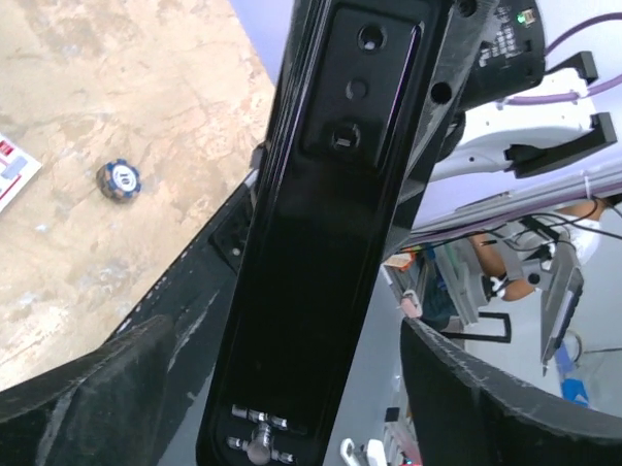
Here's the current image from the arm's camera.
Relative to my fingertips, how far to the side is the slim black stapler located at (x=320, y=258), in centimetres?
Right: 1.1 cm
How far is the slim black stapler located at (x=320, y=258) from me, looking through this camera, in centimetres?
11.5 cm
